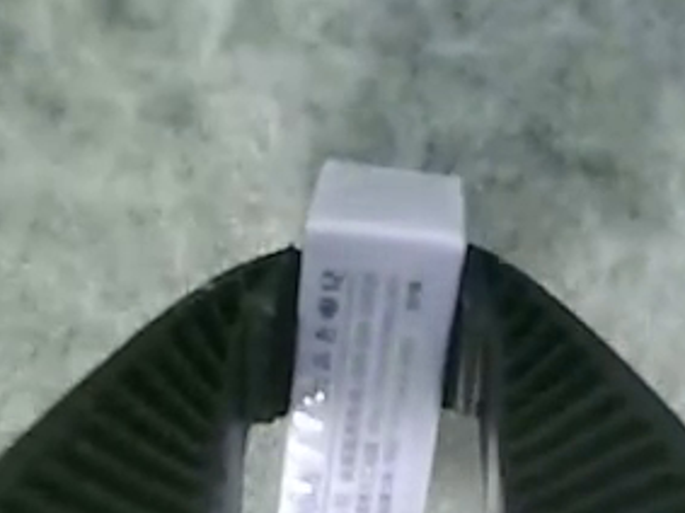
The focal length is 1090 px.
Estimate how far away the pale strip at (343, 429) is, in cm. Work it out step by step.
Actual size ≈ 1.6 cm
Endpoints: (289, 423), (433, 441)
Size in pixels = √((433 - 289)² + (441 - 423)²) = 145 px
Depth = focal length · actual size / size in pixels = 1090 · 1.6 / 145 = 12.0 cm
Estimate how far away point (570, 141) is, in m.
0.13
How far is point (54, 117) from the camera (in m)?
0.13
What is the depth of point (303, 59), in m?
0.13
